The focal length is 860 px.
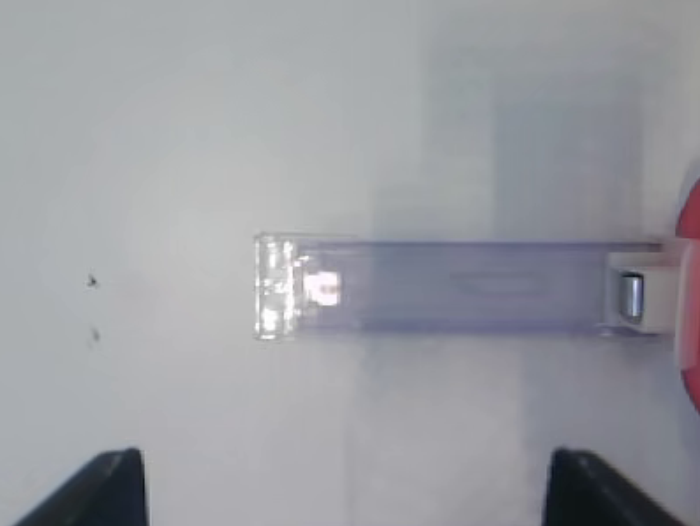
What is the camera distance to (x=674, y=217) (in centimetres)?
30.9

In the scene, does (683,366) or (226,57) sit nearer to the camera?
(683,366)

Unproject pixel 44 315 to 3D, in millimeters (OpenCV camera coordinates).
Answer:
(-114, 19, 321)

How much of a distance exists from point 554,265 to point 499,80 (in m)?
0.069

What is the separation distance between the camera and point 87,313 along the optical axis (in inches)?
12.62

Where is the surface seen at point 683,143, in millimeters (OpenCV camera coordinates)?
(117, -42, 307)

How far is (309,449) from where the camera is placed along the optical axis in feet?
1.061

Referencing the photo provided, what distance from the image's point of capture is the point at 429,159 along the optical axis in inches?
12.21

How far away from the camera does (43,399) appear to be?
0.325 metres

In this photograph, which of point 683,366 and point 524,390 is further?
point 524,390

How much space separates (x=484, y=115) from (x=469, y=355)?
8.7cm

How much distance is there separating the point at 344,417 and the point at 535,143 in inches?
4.78

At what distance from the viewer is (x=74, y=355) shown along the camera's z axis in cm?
32.2

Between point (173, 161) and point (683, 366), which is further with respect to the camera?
point (173, 161)

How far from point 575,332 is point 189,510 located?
160 mm

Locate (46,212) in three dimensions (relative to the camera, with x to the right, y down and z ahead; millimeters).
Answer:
(-111, -18, 317)

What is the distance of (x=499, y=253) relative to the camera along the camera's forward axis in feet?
1.027

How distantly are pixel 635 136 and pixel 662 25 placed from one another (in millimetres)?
38

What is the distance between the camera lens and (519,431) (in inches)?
12.62

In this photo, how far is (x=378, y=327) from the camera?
318 millimetres

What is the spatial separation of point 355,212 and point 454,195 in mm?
36
